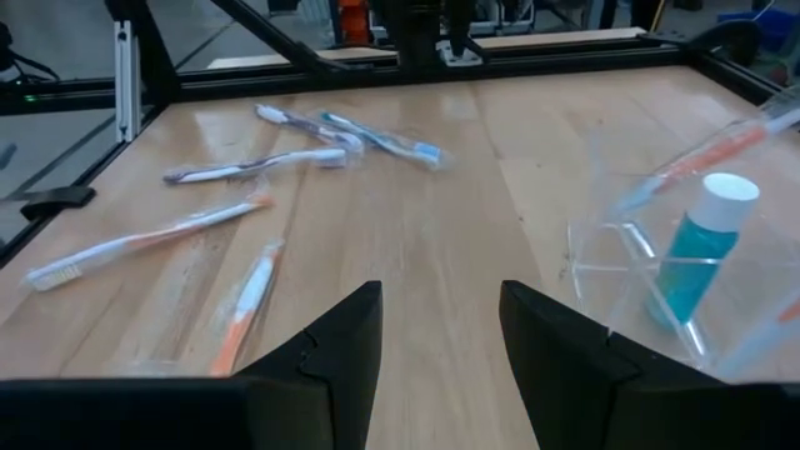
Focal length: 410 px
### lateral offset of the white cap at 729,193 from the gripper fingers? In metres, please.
0.139 m right

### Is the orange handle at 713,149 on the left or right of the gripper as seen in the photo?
right

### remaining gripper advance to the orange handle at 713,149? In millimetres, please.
~131 mm

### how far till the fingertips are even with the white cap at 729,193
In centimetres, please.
~8.2 cm

